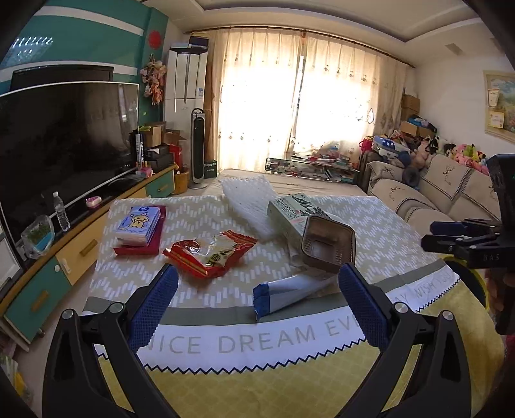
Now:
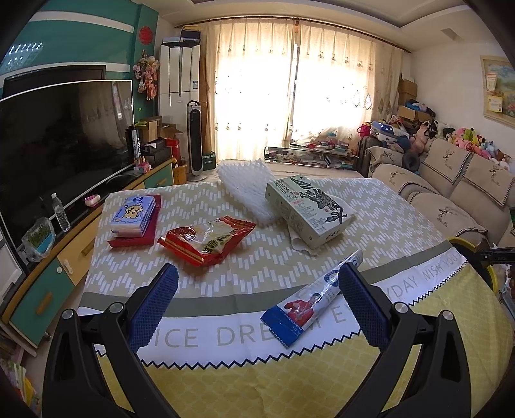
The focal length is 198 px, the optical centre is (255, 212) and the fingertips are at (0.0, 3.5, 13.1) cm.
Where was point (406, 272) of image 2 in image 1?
[398, 289]
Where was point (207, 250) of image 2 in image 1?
[210, 263]
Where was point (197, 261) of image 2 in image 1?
[200, 274]
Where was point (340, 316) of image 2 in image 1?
[334, 330]
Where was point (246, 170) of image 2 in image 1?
[249, 186]
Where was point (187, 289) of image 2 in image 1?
[191, 299]
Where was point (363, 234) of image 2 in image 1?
[359, 252]
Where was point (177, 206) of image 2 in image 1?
[182, 218]
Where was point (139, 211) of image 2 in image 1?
[145, 221]
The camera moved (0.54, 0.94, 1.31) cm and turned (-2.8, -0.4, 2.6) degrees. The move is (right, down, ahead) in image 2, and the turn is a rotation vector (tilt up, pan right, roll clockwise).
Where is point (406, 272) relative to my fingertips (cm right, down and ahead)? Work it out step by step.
In image 1: (398, 289)
Lens distortion: too large to triangulate
Estimated depth: about 20.2 cm
Right of the camera: about 20.6 cm
Down from the camera: about 8.2 cm
From the fingertips = (right, down, depth) - fingertips = (20.6, 8.2, 20.2) - (0.0, 3.5, 13.1) = (20.6, 4.7, 7.1) cm
If I closed now, would that point be between the fingertips? no
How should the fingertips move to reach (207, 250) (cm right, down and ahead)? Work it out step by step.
In image 1: (210, 263)
Lens distortion: small
Corrected for the turn = (210, 263) rotated by (2.8, 0.4, -2.6) degrees = (214, 255)
Parallax in x = 214 - 207 = 7 px, too small to triangulate
Estimated depth: about 21.0 cm
Right of the camera: about -5.3 cm
Down from the camera: about 4.3 cm
From the fingertips = (right, down, depth) - fingertips = (-5.3, 4.3, 21.0) - (0.0, 3.5, 13.1) = (-5.3, 0.8, 7.9) cm
If I closed now, would that point be between the fingertips? no
